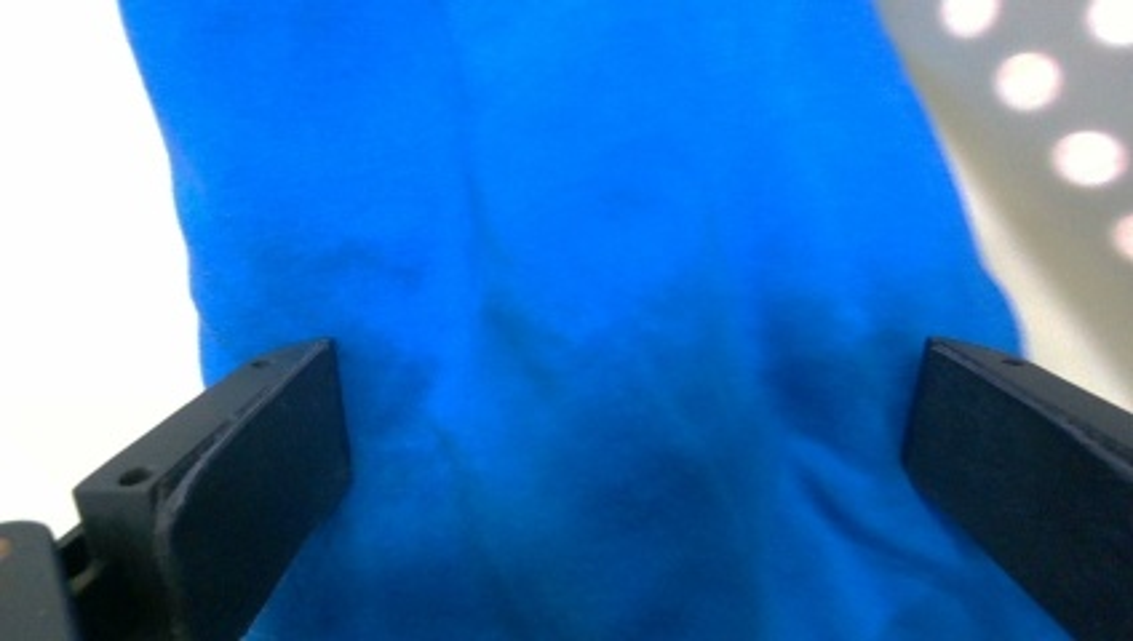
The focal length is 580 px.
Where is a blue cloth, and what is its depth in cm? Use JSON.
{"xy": [597, 206], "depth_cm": 8.9}
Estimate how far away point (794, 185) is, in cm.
8.9
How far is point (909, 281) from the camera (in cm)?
8.9
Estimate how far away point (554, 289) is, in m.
0.086
